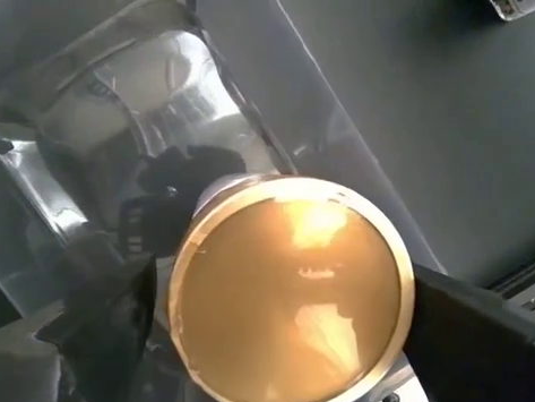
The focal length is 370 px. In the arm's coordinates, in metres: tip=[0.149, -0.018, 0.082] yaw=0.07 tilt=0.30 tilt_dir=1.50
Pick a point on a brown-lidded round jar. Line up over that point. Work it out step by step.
Brown-lidded round jar: pixel (290, 290)
Going straight down, the gripper lands at: (268, 269)
Offset right in the picture: about 0.002 m
Offset up in the picture: about 0.001 m
Picture right, in the arm's axes = (cos(yaw), sin(yaw)) = (cos(0.07), sin(0.07)) = (0.998, 0.070)
Picture up, in the arm's axes = (-sin(yaw), cos(yaw)) = (-0.070, 0.998)
Move = offset right * picture right + offset up * picture up = 0.002 * (0.998, 0.070) + 0.001 * (-0.070, 0.998) = (0.002, 0.001) m
Target = tip + move = (0.149, -0.018) + (0.002, 0.001) = (0.151, -0.017) m
Distance to move = sqrt(0.002^2 + 0.001^2) = 0.002 m
Lined up to begin with (within 0.02 m)? 0.002 < 0.02, so yes
